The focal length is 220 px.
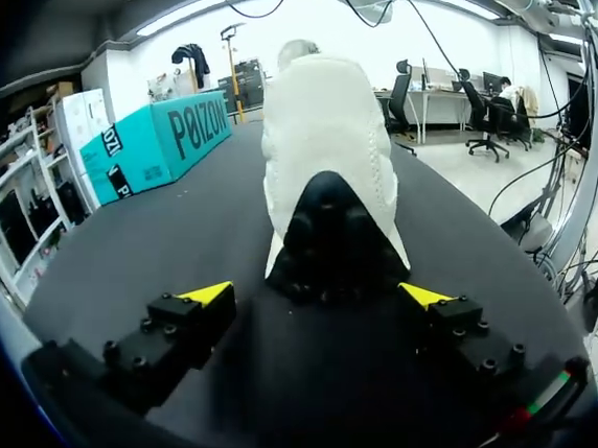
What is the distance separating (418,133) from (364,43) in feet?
5.075

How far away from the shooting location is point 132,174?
34.7 centimetres

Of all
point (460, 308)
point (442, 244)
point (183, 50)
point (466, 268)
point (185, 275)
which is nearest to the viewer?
point (460, 308)

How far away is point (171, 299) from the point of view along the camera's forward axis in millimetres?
73

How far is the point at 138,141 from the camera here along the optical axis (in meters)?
0.309

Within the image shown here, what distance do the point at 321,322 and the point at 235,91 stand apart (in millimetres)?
2721

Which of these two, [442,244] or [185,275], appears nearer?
[442,244]

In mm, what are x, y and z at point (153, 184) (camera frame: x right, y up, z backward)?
(-290, 73, -362)

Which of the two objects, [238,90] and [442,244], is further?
[238,90]

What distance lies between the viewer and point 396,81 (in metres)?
1.823

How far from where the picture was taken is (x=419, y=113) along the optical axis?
8.421 ft

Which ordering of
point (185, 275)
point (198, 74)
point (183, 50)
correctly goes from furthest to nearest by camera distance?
point (198, 74)
point (183, 50)
point (185, 275)

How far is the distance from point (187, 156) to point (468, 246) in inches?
19.14

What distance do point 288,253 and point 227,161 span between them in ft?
1.159

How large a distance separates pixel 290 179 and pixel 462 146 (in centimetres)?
325.3

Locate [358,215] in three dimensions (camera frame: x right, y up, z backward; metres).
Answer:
(0.023, 0.003, -0.084)

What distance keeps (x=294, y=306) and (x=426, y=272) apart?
86 millimetres

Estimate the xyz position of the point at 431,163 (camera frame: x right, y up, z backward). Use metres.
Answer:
(1.381, 0.622, -1.948)

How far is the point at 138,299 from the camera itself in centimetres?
14.2

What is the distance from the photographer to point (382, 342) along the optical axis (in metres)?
0.095

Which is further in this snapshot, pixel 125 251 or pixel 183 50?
pixel 183 50

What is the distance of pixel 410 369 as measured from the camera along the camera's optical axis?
7.8 centimetres

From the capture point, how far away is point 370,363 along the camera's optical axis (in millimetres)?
87
